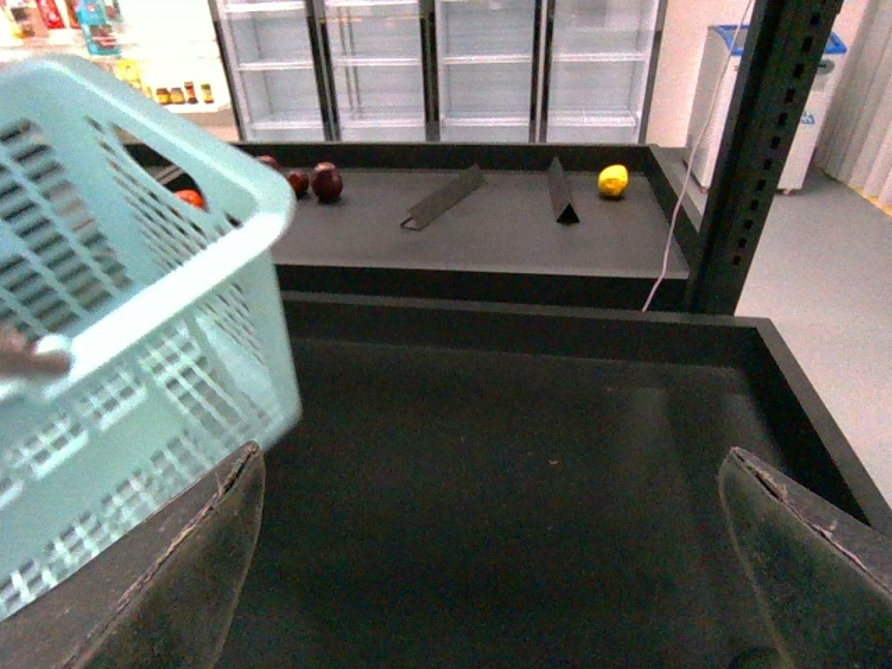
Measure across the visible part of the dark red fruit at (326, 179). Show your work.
True size ≈ 9.2 cm
Edges: (326, 162), (326, 201)
Size in the image = 201 − 162 = 39 px
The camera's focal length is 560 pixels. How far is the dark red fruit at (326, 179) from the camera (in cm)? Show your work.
Depth = focal length × true size / size in the image = 560 × 9.2 / 39 = 132.1 cm
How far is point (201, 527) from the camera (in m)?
0.076
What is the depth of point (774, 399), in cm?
66.7
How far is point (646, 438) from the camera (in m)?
0.668
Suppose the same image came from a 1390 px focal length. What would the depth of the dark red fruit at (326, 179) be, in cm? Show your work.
Depth = focal length × true size / size in the image = 1390 × 9.2 / 39 = 327.9 cm
